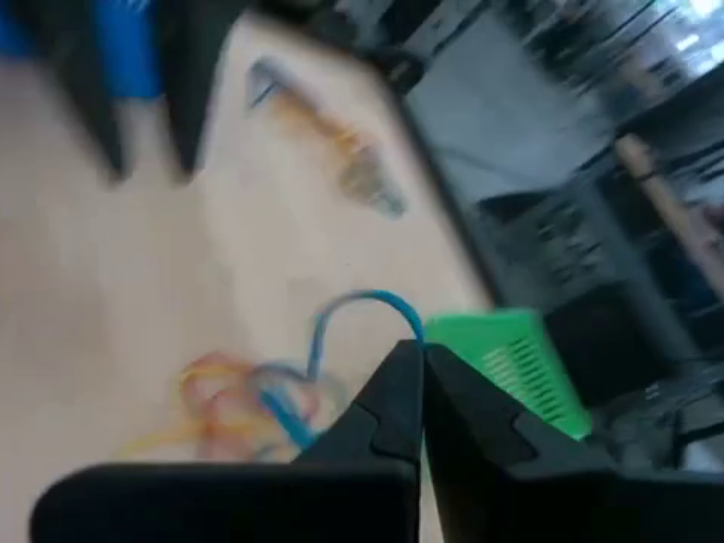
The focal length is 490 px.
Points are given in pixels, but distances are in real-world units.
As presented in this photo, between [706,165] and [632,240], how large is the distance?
3.108 ft

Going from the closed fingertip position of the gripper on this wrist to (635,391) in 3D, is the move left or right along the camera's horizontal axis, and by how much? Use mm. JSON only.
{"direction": "right", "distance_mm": 1248}

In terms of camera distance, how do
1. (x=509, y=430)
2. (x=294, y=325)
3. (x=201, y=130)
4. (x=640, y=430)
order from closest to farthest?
(x=509, y=430), (x=201, y=130), (x=294, y=325), (x=640, y=430)

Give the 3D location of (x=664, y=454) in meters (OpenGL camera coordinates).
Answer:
(1.721, -1.042, -2.707)

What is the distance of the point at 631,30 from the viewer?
3.256 meters

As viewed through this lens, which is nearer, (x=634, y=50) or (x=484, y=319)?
(x=484, y=319)

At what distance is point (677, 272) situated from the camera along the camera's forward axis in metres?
2.314

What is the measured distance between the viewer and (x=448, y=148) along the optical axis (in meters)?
3.165

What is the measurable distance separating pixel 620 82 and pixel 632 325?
2014mm

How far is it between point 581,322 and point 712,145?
151.6 cm

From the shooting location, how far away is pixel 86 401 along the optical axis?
8.81 inches

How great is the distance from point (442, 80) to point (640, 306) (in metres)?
2.423

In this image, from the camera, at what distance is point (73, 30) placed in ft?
0.464

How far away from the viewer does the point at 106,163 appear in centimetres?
15.3

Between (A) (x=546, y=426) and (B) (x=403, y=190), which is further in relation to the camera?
(B) (x=403, y=190)

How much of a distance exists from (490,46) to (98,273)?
4.175 metres

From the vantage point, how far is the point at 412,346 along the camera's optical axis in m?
0.101

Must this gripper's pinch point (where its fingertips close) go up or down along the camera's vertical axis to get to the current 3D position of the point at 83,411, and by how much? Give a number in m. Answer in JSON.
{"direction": "down", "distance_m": 0.043}

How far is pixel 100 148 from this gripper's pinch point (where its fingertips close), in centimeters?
11.7

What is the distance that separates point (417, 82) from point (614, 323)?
1.981 meters

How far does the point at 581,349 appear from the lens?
2.337m

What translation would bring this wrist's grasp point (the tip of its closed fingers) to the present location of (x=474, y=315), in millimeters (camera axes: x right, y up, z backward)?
(74, -16, -269)

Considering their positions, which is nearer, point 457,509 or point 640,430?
point 457,509

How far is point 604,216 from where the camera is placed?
251.4cm

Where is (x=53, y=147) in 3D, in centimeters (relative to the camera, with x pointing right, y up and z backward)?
(-17.3, 7.0, -27.9)

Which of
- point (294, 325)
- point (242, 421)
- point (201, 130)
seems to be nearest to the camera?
point (201, 130)

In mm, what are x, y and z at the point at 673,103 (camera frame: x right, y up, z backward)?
(1963, 1060, -3005)
